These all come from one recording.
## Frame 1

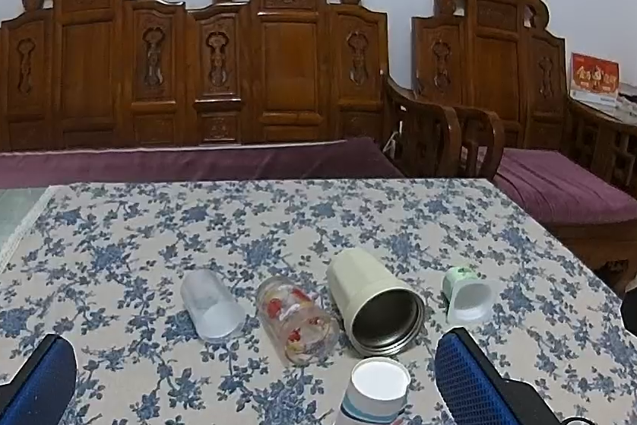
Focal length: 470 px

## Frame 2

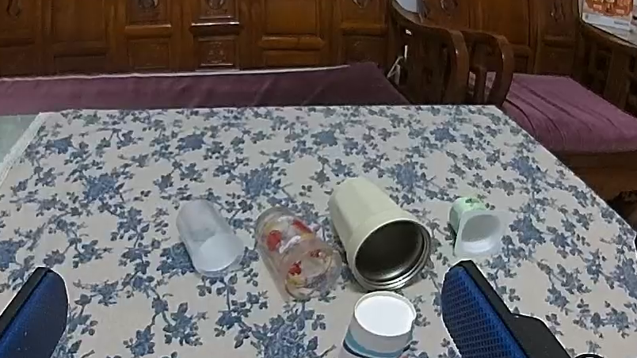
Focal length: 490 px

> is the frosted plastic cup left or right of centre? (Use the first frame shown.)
Left
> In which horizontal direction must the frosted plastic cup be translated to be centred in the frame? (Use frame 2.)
Right
